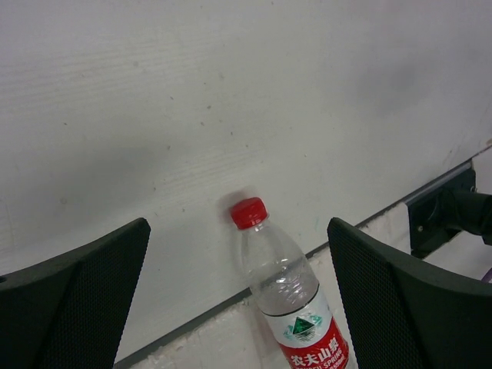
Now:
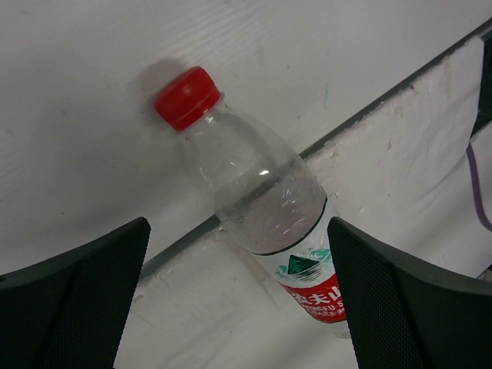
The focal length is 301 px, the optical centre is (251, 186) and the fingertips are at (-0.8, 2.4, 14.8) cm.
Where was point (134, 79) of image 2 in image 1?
[221, 198]
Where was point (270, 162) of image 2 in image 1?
[288, 257]
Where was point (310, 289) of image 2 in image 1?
[306, 349]
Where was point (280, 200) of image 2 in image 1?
[292, 279]
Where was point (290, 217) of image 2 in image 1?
[298, 290]
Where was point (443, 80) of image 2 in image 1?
[385, 225]
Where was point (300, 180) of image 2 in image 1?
[305, 269]
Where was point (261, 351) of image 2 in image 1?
out of view
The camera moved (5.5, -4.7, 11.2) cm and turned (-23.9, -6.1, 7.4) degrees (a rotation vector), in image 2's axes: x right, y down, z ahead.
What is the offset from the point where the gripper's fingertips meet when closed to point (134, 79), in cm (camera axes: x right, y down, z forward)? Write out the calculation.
Match in image 1: (221, 198)
Lens distortion: small
Corrected for the turn = (221, 198) rotated by (23.9, 6.1, -7.4) degrees = (246, 69)
Parallax in x = 246 − 134 = 112 px
Pixels from centre = 246 − 251 = -5 px
Depth = (focal length × move right − pixels from centre × move ahead) ÷ parallax = (301 × 5.5 − (-5) × 11.2) ÷ 112 = (1655.5 − (-56)) ÷ 112 = 1711.5 ÷ 112 = 15.3 cm
Right of the camera = (x − centre x) × depth ÷ focal length = (134 − 251) × 15.3 ÷ 301 = -5.9 cm
Down from the camera = (y − centre y) × depth ÷ focal length = (79 − 186) × 15.3 ÷ 301 = -5.4 cm
From the fingertips = (right, down, depth) − fingertips = (-5.9, -5.4, 15.3) − (-0.8, 2.4, 14.8) = (-5.1, -7.8, 0.5) cm
Between the fingers? no
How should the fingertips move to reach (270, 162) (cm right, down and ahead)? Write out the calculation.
Match in image 1: (288, 257)
Lens distortion: small
Corrected for the turn = (288, 257) rotated by (23.9, 6.1, -7.4) degrees = (322, 122)
Parallax in x = 322 − 270 = 52 px
Pixels from centre = 322 − 251 = 71 px
Depth = (focal length × move right − pixels from centre × move ahead) ÷ parallax = (301 × 5.5 − 71 × 11.2) ÷ 52 = (1655.5 − 795.2) ÷ 52 = 860.3 ÷ 52 = 16.5 cm
Right of the camera = (x − centre x) × depth ÷ focal length = (270 − 251) × 16.5 ÷ 301 = 1.0 cm
Down from the camera = (y − centre y) × depth ÷ focal length = (162 − 186) × 16.5 ÷ 301 = -1.3 cm
From the fingertips = (right, down, depth) − fingertips = (1.0, -1.3, 16.5) − (-0.8, 2.4, 14.8) = (1.8, -3.7, 1.7) cm
Between the fingers? no
